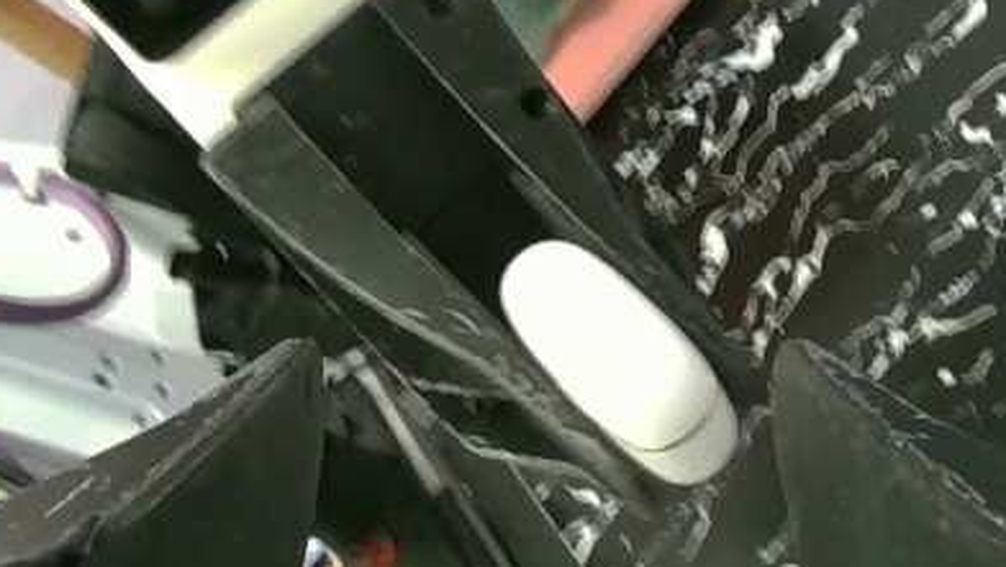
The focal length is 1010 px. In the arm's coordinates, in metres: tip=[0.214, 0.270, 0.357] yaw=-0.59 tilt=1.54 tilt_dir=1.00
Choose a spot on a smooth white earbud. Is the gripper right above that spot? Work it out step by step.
Smooth white earbud: at (630, 368)
Where the gripper would land: (700, 469)
Error right in the image ≈ -0.004 m
Error up in the image ≈ 0.015 m
Image right, in the arm's axes = (cos(yaw), sin(yaw)) = (cos(-0.59), sin(-0.59)) = (0.831, -0.556)
Image up, in the arm's axes = (-sin(yaw), cos(yaw)) = (0.556, 0.831)
Move = error right * image right + error up * image up = -0.004 * (0.831, -0.556) + 0.015 * (0.556, 0.831) = (0.005, 0.015) m
Goal = tip + move = (0.214, 0.270) + (0.005, 0.015) = (0.219, 0.285) m
Distance to move = sqrt(0.005^2 + 0.015^2) = 0.016 m
Lined up (within 0.02 m)? 0.016 < 0.02, so yes
